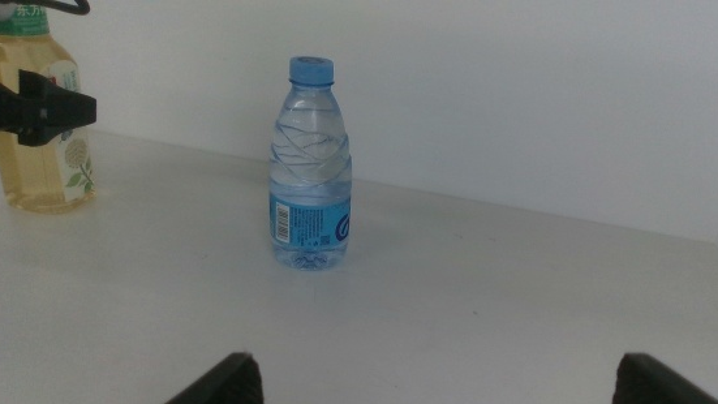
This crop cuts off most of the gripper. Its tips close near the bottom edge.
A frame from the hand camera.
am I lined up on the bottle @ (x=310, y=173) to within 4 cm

nope

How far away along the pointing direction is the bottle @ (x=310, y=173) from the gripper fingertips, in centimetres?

That'd be 32.9 cm.

